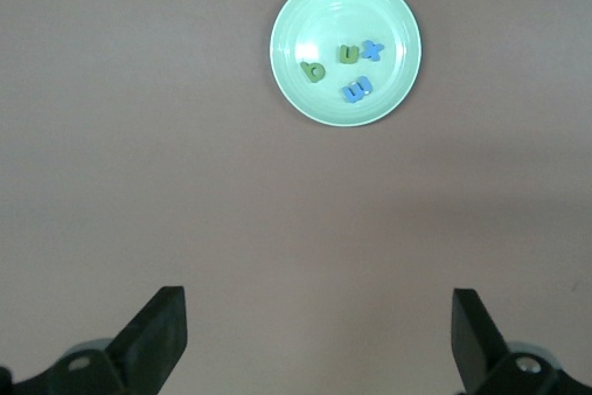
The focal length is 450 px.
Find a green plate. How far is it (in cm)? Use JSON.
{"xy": [341, 9], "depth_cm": 61.1}
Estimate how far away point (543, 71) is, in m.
0.62
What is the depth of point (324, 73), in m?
0.62
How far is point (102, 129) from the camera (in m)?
0.64
